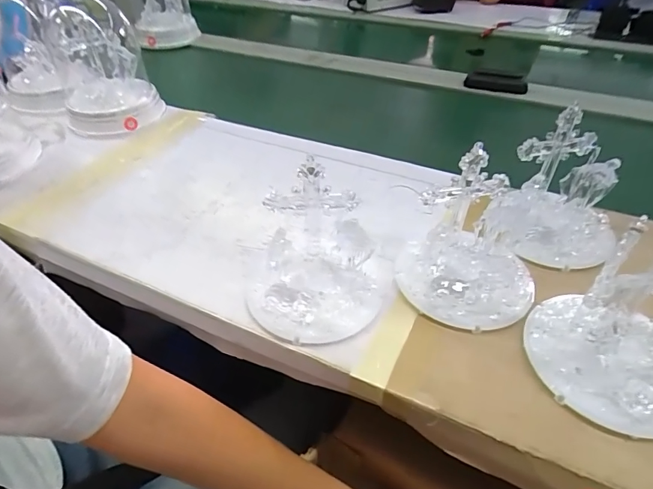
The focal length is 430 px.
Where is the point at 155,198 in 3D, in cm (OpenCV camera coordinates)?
(-21.7, -5.8, 54.0)

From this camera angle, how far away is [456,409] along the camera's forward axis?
331 millimetres

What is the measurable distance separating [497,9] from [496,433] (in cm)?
109.4

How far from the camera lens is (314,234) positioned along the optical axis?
16.40 inches

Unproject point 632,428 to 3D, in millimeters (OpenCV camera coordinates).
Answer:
(221, 133, 315)

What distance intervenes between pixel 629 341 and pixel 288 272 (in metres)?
0.293

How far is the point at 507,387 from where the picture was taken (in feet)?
1.133

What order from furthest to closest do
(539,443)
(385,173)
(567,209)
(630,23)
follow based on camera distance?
(630,23) > (385,173) > (567,209) > (539,443)

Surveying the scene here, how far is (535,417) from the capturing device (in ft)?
1.074

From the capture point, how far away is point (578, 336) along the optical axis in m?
0.354

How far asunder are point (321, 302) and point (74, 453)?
304mm

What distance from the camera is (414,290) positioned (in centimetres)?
41.2

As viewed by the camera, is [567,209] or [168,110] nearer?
[567,209]

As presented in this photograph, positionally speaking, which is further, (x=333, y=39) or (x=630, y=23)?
(x=333, y=39)

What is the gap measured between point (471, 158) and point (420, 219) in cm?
13.3

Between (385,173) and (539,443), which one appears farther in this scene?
(385,173)

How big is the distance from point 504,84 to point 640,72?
0.481 metres

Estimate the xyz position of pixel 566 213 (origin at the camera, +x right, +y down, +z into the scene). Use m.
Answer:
(0.271, -0.035, 0.494)

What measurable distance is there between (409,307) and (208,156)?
38.0 centimetres

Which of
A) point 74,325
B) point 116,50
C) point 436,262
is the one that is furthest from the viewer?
point 116,50

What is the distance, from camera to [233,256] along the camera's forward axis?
18.29 inches

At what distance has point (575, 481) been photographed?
29.9 cm

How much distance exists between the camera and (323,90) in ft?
3.077
